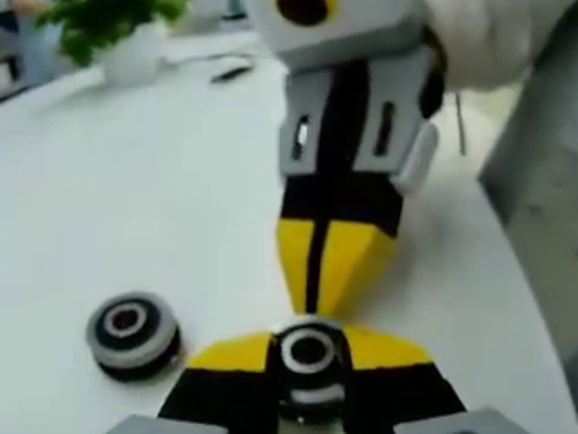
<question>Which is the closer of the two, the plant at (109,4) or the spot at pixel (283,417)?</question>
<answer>the spot at pixel (283,417)</answer>
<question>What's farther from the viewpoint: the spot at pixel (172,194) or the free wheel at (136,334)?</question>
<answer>the spot at pixel (172,194)</answer>
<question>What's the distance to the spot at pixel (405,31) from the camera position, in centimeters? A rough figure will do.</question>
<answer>13 cm</answer>
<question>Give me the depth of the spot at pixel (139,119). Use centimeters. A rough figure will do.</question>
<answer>45 cm</answer>
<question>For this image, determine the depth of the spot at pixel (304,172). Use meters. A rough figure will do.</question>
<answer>0.16 m</answer>
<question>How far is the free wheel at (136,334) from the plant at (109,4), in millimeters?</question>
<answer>709 mm</answer>
